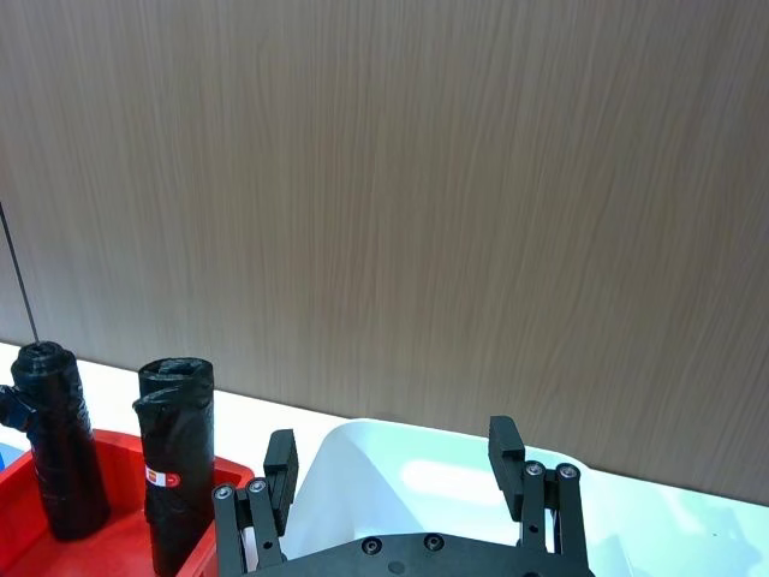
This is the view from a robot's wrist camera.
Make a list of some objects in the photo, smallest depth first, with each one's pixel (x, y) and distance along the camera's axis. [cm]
1. black plastic bag roll: [173, 409], 30.1 cm
2. black plastic bag roll: [46, 402], 32.1 cm
3. red plastic bin: [123, 547], 36.7 cm
4. white plastic bin: [367, 477], 36.7 cm

